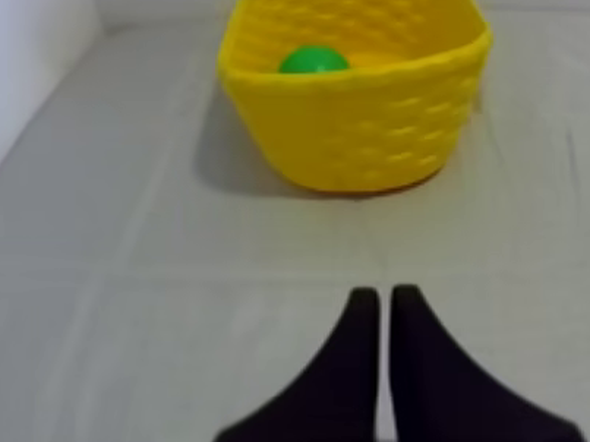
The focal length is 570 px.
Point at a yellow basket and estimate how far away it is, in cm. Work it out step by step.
Pixel: (353, 128)
Edge pixels: (220, 73), (480, 73)
Span in the image = 480 - 220 = 260 px
Physical span ≈ 17.8 cm
Depth = focal length · physical span / span in the image = 570 · 17.8 / 260 = 39.0 cm
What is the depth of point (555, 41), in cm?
61.9
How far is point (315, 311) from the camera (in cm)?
36.4
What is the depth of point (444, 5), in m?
0.486
